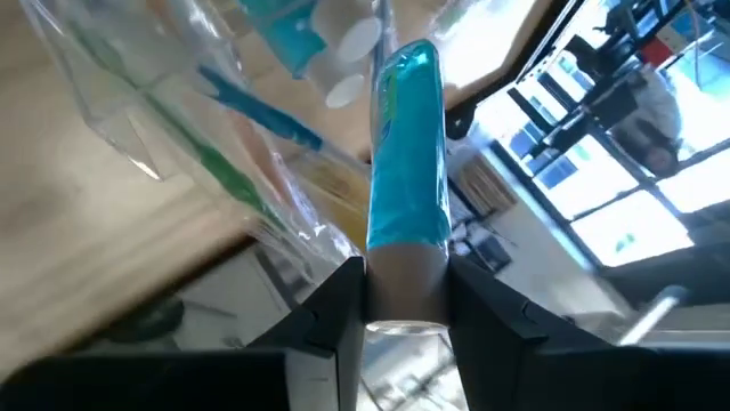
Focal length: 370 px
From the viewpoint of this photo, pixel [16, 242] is 256 mm away.
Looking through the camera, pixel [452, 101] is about 586 mm away.
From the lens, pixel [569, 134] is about 2817 mm away.
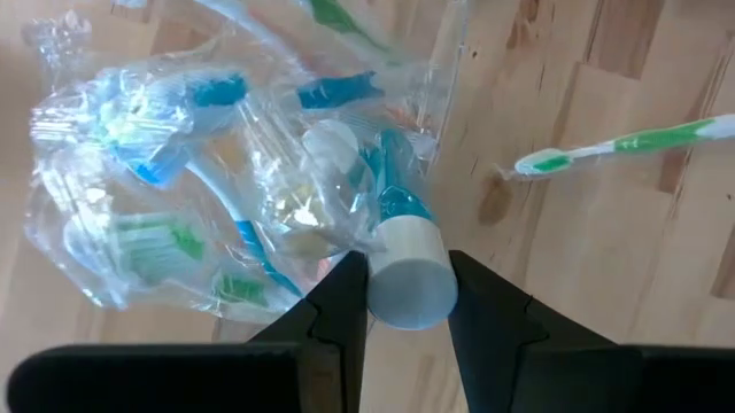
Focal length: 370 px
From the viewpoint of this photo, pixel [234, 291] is 233 mm away.
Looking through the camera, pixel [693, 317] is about 245 mm away.
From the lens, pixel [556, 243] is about 242 mm away.
